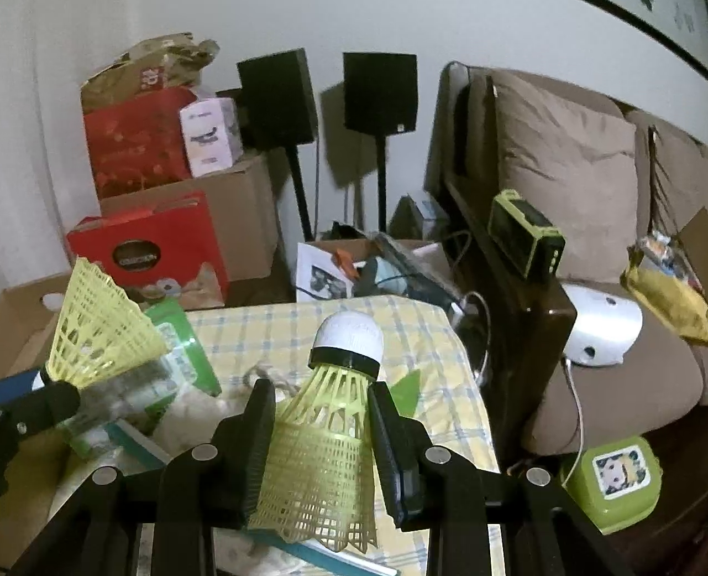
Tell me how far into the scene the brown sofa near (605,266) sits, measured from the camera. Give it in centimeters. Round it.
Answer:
Estimated at 73 cm.
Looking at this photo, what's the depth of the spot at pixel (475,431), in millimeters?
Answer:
Roughly 265 mm.
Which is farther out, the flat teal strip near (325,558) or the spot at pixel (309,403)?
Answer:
The flat teal strip near (325,558).
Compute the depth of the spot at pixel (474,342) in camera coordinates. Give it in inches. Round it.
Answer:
The spot at pixel (474,342) sits about 21 in away.
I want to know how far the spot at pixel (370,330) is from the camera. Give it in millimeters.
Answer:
Around 124 mm.
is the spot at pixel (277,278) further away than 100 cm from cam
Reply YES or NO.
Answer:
NO.
